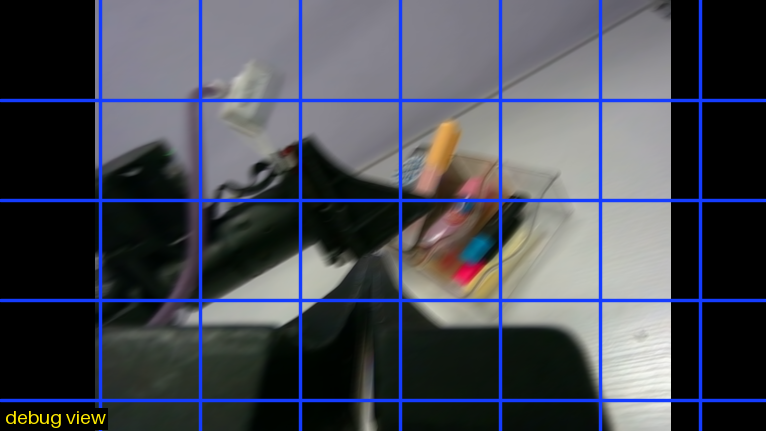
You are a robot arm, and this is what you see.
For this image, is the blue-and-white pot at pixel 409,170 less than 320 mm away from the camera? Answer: No
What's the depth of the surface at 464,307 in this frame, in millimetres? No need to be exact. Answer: 408 mm
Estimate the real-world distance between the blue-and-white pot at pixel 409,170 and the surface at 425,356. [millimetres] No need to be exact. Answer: 487 mm
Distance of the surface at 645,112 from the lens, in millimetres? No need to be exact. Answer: 409 mm
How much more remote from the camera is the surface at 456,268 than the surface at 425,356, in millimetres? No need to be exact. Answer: 398 mm
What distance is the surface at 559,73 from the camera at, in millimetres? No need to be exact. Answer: 546 mm
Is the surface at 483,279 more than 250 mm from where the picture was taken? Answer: Yes
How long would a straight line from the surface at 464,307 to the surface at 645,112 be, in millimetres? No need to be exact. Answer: 311 mm
